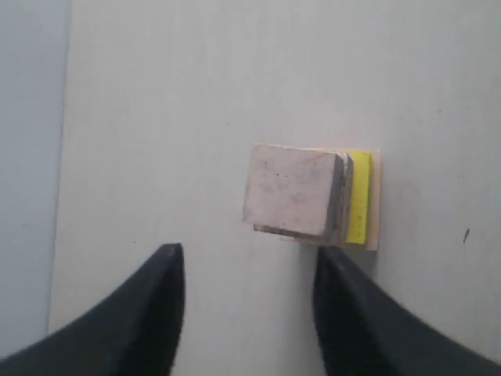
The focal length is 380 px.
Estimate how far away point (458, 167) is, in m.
0.36
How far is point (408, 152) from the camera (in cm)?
37.4
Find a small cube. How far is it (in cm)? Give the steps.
Pixel: (293, 191)
Edge pixels: (247, 184), (339, 197)
Size in pixels = √((339 - 247)² + (197 - 184)²) = 93 px
True size ≈ 4.5 cm
Distance from the camera = focal length · true size / size in pixels = 380 · 4.5 / 93 = 18.4 cm
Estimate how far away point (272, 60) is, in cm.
42.8
